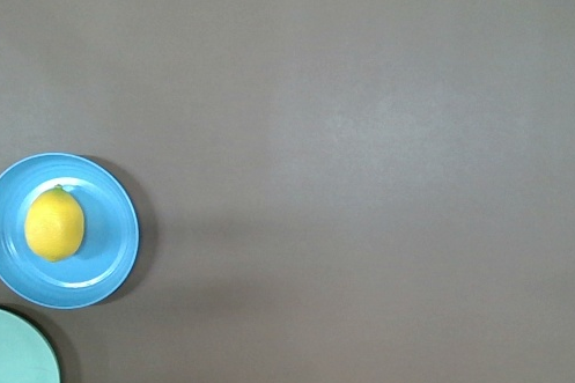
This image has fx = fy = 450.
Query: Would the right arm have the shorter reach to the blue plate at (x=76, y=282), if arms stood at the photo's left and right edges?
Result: No.
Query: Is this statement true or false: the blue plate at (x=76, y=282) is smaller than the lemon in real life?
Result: False.
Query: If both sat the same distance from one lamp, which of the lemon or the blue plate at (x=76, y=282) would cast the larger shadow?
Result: The blue plate.
